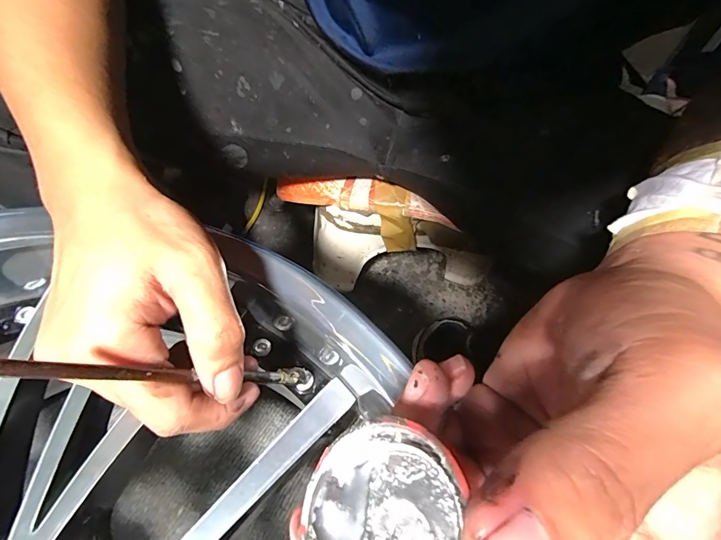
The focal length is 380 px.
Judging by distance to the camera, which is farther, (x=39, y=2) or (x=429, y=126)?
(x=429, y=126)

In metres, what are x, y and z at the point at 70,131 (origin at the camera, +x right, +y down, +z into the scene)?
(-0.144, -0.069, 0.185)

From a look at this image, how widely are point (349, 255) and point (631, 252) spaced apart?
48.0 centimetres

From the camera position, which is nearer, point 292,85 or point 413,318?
point 292,85

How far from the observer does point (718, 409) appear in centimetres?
7.9

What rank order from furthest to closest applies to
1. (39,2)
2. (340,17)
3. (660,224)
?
(340,17)
(39,2)
(660,224)

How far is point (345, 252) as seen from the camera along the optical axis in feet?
2.016

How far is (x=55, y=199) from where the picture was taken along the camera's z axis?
185 mm

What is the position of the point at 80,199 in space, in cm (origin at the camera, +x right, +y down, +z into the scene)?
(-13.4, -3.4, 17.9)

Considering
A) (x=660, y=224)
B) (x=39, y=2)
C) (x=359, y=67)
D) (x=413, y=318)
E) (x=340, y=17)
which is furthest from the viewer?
(x=413, y=318)

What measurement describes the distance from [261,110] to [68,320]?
0.276 m

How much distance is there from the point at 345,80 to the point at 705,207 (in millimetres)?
314

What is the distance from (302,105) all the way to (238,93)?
6.3 centimetres

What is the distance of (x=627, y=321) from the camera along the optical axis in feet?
0.323

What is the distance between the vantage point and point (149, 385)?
0.153 m

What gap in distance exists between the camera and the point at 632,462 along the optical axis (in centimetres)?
7.5

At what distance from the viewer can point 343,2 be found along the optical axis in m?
0.329

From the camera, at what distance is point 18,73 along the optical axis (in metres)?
0.193

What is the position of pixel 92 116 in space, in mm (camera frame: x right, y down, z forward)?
(-136, -78, 189)

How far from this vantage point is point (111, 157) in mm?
186

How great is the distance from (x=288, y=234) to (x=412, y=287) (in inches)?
10.59

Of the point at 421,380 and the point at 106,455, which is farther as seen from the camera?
the point at 106,455

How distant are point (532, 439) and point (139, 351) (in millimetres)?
142
